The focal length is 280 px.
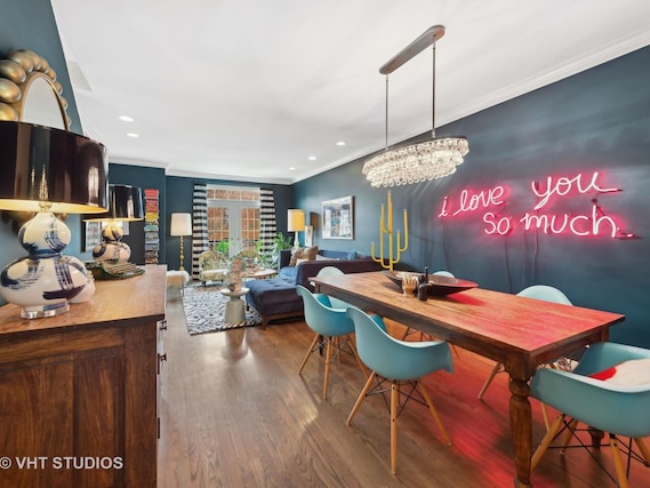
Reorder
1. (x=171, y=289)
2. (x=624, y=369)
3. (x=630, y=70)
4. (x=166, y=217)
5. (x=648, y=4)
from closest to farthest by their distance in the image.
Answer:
(x=624, y=369) → (x=648, y=4) → (x=630, y=70) → (x=171, y=289) → (x=166, y=217)

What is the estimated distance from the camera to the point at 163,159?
5582 mm

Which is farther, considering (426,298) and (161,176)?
(161,176)

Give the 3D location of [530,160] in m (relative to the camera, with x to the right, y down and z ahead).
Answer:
(1.98, -0.80, 2.71)

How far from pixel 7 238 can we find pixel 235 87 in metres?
2.21

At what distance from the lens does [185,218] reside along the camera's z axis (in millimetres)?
6297

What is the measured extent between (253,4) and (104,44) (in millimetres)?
1266

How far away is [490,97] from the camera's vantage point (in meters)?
2.95

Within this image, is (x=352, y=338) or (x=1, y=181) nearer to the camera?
(x=1, y=181)

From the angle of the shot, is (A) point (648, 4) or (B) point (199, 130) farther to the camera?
(B) point (199, 130)

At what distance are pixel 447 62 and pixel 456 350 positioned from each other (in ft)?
8.87

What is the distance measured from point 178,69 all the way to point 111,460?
277cm

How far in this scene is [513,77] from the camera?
2.61 meters

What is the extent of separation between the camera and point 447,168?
228 centimetres

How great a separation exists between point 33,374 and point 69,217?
1.72 meters

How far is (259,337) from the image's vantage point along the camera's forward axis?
325 centimetres

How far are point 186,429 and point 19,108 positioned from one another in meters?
1.86

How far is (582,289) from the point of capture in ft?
7.82

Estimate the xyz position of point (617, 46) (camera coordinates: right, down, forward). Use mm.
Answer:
(2206, -1490, 2119)

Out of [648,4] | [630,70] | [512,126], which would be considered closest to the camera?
[648,4]

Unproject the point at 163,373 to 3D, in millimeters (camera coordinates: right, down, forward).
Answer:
(-1369, 1098, 2402)

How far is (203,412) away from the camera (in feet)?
6.30

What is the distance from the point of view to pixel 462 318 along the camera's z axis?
152 cm
